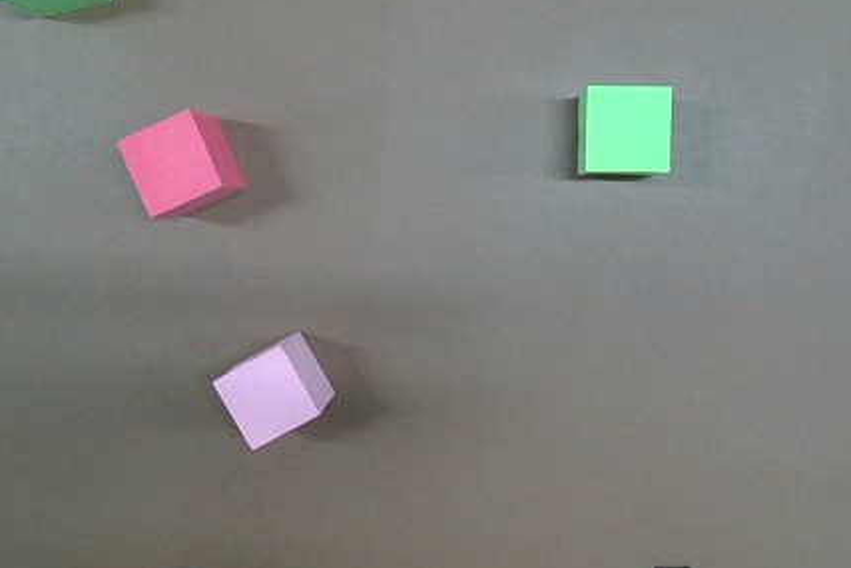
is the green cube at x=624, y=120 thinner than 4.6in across yes
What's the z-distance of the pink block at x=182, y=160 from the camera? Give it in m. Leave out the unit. 0.556
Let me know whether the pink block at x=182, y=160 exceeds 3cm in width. yes
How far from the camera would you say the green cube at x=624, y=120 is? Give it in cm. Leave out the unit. 54.0
